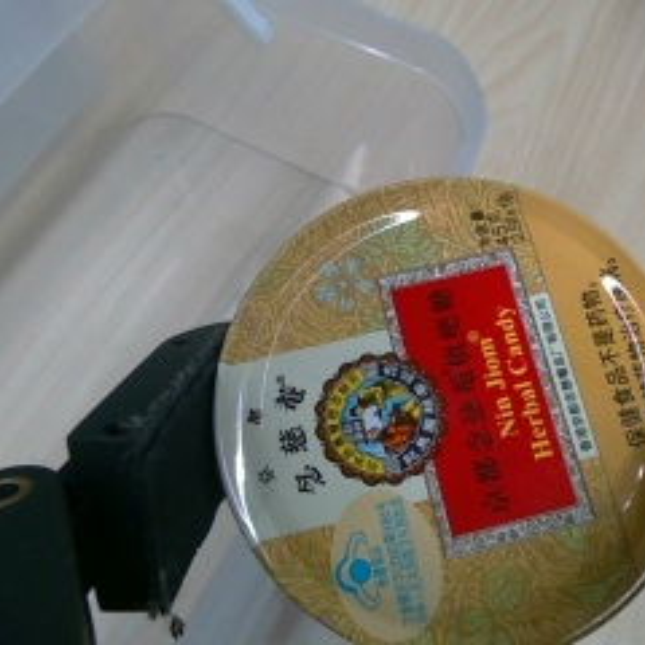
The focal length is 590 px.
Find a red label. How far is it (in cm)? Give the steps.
Pixel: (501, 463)
Edge pixels: (453, 277), (514, 519)
Span in the image = √((514 - 453)² + (519 - 277)²) = 250 px
True span ≈ 3.4 cm
Distance = focal length · true span / span in the image = 590 · 3.4 / 250 = 8.0 cm
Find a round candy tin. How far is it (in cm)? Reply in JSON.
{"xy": [460, 404], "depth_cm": 8.0}
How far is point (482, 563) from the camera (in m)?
0.077
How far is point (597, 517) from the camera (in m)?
0.078
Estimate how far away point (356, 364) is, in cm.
8.1
